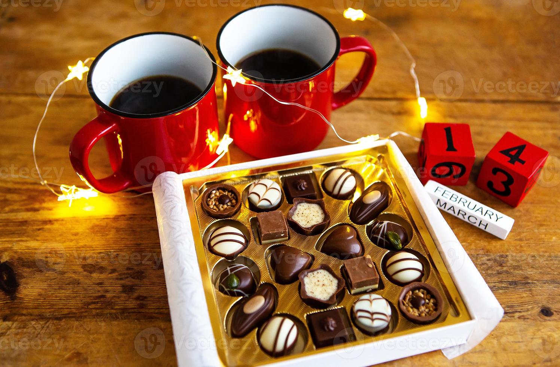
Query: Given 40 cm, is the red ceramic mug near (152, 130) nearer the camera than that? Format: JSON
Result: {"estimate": false}
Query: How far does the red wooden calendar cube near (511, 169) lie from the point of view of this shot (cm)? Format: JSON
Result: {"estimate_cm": 51.9}
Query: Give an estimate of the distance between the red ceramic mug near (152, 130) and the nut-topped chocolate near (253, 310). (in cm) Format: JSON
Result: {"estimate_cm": 12.6}
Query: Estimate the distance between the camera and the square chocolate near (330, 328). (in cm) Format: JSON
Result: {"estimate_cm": 44.9}
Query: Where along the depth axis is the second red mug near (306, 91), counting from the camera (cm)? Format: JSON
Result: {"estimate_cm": 50.7}
